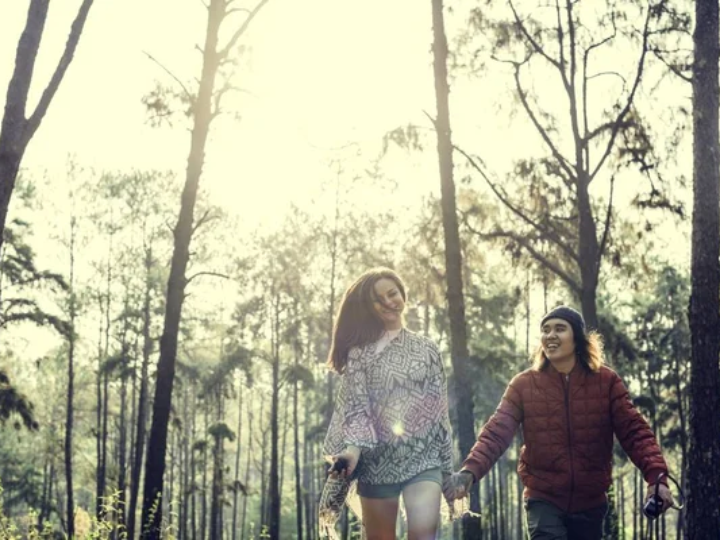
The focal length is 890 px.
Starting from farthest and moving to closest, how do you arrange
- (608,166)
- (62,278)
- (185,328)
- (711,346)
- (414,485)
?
(185,328) → (62,278) → (608,166) → (711,346) → (414,485)

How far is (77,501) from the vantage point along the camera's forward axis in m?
71.9

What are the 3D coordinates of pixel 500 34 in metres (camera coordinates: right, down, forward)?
(2.41, -4.05, 15.36)

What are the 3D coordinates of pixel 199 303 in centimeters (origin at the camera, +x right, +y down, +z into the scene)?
(-605, 125, 3344)

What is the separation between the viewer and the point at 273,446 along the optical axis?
30956 millimetres

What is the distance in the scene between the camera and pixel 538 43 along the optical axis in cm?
1546

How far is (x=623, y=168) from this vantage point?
14.9 meters

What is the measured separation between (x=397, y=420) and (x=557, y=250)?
11586 millimetres

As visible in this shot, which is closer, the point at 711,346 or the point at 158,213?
the point at 711,346

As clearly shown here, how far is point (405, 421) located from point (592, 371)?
1.14 metres

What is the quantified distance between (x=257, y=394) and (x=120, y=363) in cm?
2239

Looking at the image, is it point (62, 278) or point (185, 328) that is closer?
point (62, 278)

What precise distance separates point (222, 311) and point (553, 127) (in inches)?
848

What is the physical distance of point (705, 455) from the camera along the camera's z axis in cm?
987

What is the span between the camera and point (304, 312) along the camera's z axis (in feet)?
105

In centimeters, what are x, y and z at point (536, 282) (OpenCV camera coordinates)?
(327, 24, 1652)

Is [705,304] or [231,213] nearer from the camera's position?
[705,304]

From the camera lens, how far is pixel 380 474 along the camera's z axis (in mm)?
4881

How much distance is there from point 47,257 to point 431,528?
29303mm

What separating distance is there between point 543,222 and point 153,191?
61.4ft

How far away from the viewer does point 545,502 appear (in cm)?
506

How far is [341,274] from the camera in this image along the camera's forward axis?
30275mm

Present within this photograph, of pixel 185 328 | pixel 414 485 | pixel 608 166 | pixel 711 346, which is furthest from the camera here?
pixel 185 328
